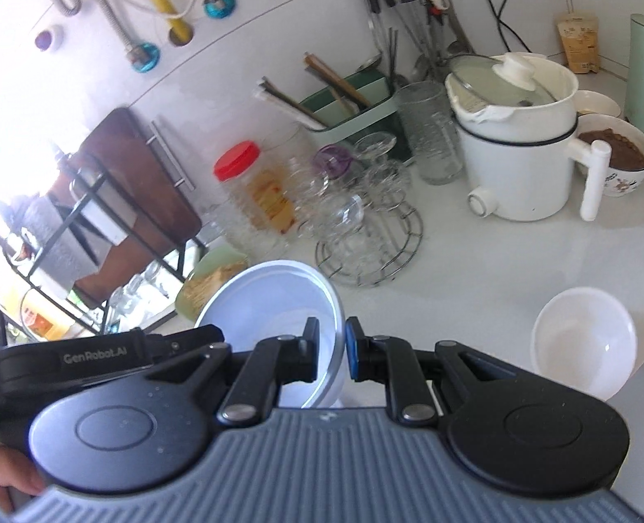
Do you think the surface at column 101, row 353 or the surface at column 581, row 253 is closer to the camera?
surface at column 101, row 353
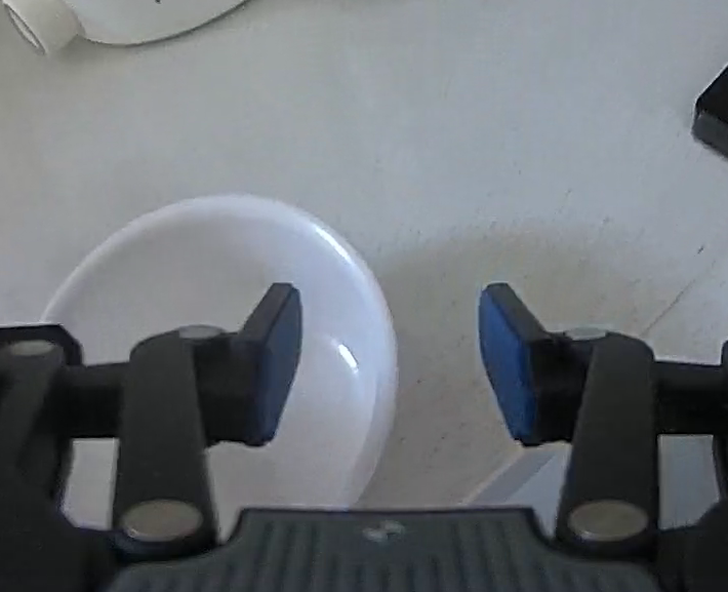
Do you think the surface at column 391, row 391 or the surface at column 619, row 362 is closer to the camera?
surface at column 619, row 362
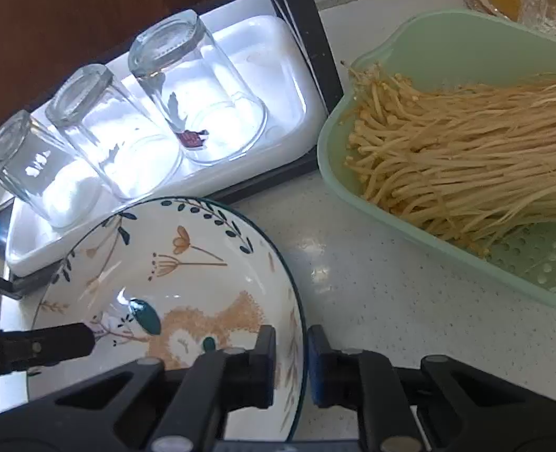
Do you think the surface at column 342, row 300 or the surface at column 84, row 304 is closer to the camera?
surface at column 342, row 300
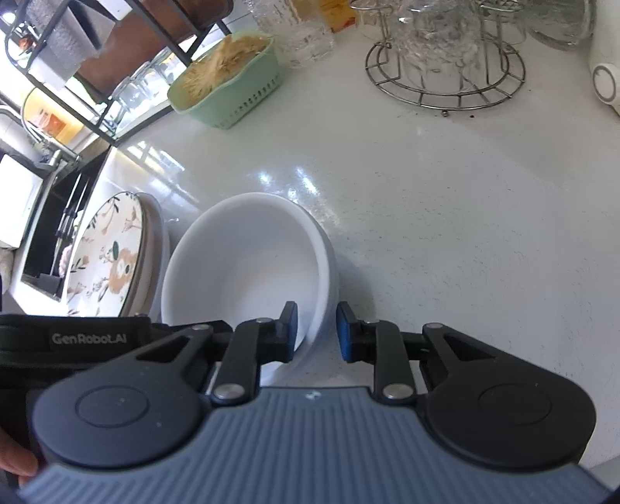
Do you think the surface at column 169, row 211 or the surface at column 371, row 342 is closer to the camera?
surface at column 371, row 342
